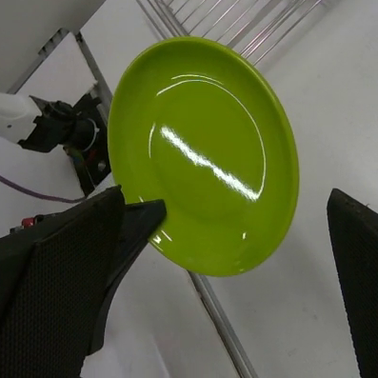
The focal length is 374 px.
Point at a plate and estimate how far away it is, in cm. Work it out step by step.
Location: (203, 149)
Endpoints: (145, 51), (265, 259)
Apparent size = √((265 − 145)² + (259 − 51)²) = 240 px
Actual size ≈ 14.7 cm
Depth = focal length × actual size / apparent size = 374 × 14.7 / 240 = 22.9 cm
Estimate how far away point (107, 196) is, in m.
0.133
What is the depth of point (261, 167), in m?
0.224
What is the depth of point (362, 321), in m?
0.108
